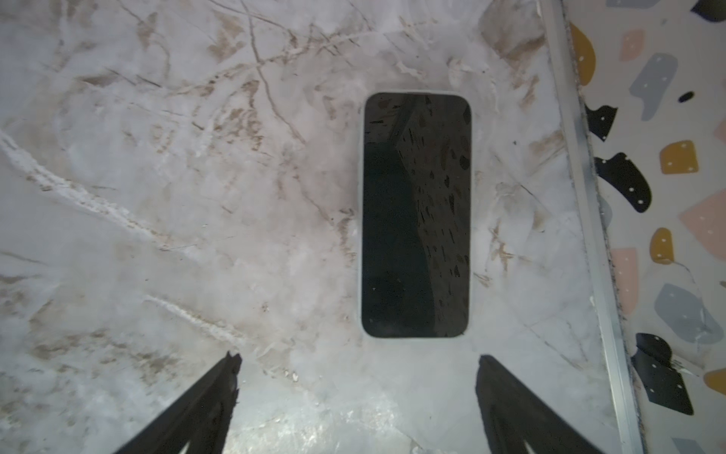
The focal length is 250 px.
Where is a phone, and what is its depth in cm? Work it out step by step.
Pixel: (416, 213)
Edges: (361, 214), (471, 215)
Apparent span = √((471 - 361)² + (215 - 214)²) = 110 px
Real span ≈ 7.2 cm
Depth = focal length × real span / apparent span = 250 × 7.2 / 110 = 16.4 cm
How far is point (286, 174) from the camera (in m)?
0.17
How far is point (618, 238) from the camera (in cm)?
22.3
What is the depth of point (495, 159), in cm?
17.8
